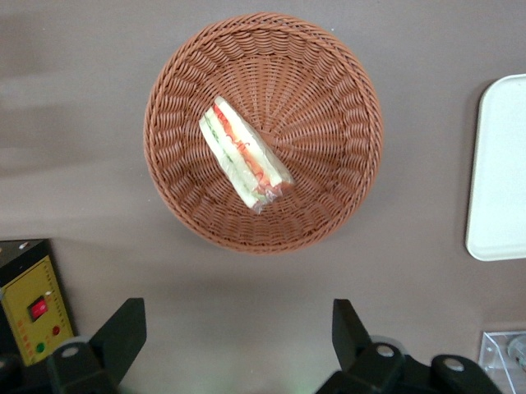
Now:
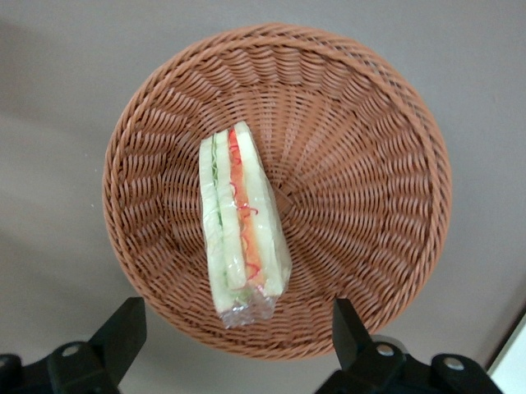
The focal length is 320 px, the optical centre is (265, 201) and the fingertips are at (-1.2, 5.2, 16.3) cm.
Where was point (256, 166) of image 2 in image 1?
[239, 118]
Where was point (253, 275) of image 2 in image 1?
[261, 178]
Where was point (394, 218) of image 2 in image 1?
[350, 143]
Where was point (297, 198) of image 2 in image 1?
[279, 133]
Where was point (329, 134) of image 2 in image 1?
[298, 85]
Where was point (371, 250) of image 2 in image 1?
[336, 169]
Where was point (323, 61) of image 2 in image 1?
[286, 35]
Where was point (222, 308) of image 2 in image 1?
[251, 204]
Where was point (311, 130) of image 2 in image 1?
[285, 83]
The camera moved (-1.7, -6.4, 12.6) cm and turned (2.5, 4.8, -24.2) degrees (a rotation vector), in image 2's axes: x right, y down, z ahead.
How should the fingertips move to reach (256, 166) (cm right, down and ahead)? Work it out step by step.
In image 1: (239, 118)
Lens distortion: small
With the camera's turn undone = (239, 118) rotated by (-2.5, -4.8, 24.2) degrees = (246, 123)
Shift in y = 123 − 166 = -43 px
Pixels from centre = 123 − 201 = -78 px
Depth = (focal length × move down − pixels from centre × move ahead) ÷ shift = (320 × (-6.4) − (-78) × 12.6) ÷ (-43) = (-2048 − (-982.8)) ÷ (-43) = -1065.2 ÷ (-43) = 24.8 cm
Right of the camera = (x − centre x) × depth ÷ focal length = (256 − 265) × 24.8 ÷ 320 = -0.7 cm
Down from the camera = (y − centre y) × depth ÷ focal length = (166 − 201) × 24.8 ÷ 320 = -2.7 cm
Offset = (right, down, depth) − fingertips = (-0.7, -2.7, 24.8) − (-1.2, 5.2, 16.3) = (0.5, -7.9, 8.5) cm
Would closing now pinch that exact spot? no
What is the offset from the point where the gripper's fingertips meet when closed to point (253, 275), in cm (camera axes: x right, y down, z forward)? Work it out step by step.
In image 1: (261, 178)
Lens distortion: small
With the camera's turn undone = (261, 178) rotated by (-2.5, -4.8, 24.2) degrees = (242, 186)
Shift in y = 186 − 275 = -89 px
Pixels from centre = 186 − 201 = -15 px
Depth = (focal length × move down − pixels from centre × move ahead) ÷ shift = (320 × (-6.4) − (-15) × 12.6) ÷ (-89) = (-2048 − (-189)) ÷ (-89) = -1859 ÷ (-89) = 20.9 cm
Right of the camera = (x − centre x) × depth ÷ focal length = (253 − 265) × 20.9 ÷ 320 = -0.8 cm
Down from the camera = (y − centre y) × depth ÷ focal length = (275 − 201) × 20.9 ÷ 320 = 4.8 cm
Offset = (right, down, depth) − fingertips = (-0.8, 4.8, 20.9) − (-1.2, 5.2, 16.3) = (0.4, -0.4, 4.6) cm
Would closing now pinch that exact spot? no
